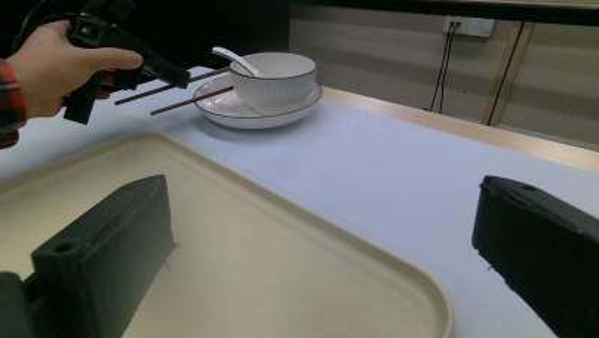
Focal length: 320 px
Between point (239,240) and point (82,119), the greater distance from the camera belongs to point (82,119).
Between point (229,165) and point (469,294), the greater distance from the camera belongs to point (229,165).
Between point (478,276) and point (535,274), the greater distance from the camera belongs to point (478,276).
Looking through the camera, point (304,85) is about 41cm away.
